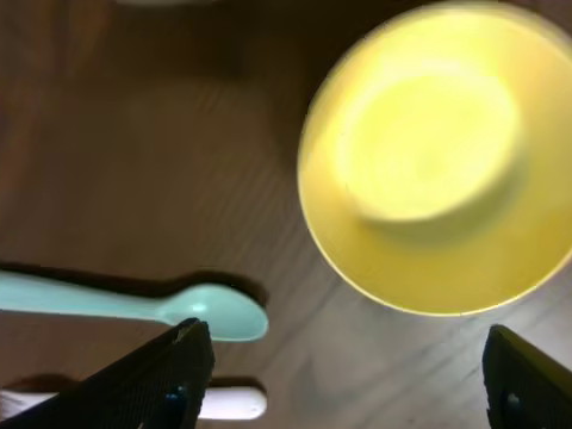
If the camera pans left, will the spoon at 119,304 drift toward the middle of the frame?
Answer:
yes
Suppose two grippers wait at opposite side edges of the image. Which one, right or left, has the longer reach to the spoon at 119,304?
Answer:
right
